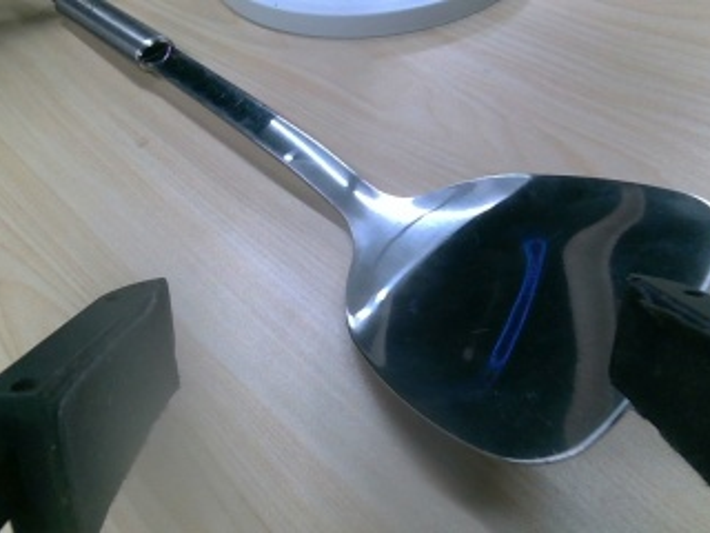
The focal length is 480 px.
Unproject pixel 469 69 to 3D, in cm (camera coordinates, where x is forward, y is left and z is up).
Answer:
(22.0, -5.2, 9.0)

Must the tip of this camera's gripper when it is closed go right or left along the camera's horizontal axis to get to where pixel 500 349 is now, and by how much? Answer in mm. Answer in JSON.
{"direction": "right", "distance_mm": 31}

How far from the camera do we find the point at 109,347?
0.07 m

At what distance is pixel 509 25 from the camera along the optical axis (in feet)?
0.76

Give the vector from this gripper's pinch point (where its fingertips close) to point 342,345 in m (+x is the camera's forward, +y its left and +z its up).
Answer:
(0.044, 0.012, -0.017)

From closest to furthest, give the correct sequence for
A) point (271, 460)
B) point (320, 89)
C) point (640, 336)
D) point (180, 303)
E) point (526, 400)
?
point (640, 336), point (526, 400), point (271, 460), point (180, 303), point (320, 89)

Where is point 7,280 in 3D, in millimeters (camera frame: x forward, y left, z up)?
(184, 135, -6)

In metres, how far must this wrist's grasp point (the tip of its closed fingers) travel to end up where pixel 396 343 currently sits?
0.03

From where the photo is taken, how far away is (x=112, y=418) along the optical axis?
0.07 meters

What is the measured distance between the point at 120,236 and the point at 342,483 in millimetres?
128

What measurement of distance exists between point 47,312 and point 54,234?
37mm

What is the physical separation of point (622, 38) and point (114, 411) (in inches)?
9.85

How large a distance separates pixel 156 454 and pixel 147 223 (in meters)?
0.09

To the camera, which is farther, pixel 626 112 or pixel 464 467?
pixel 626 112

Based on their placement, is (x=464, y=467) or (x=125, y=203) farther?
(x=125, y=203)

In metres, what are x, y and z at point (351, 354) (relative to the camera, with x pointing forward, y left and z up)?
(0.155, 0.001, -0.028)

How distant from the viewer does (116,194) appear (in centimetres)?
20.2

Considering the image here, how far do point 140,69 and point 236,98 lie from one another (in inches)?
2.82

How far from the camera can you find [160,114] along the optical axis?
0.23m

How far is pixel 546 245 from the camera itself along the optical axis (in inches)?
5.84

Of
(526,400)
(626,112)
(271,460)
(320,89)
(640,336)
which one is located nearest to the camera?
(640,336)

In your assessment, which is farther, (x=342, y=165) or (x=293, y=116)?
(x=293, y=116)

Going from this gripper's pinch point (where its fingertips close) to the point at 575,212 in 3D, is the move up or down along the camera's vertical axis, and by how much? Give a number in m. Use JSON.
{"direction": "up", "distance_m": 0.026}

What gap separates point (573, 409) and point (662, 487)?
4.3cm

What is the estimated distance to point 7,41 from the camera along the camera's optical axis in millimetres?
276

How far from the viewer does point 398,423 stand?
0.14 metres

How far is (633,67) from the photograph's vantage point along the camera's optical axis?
0.21 metres
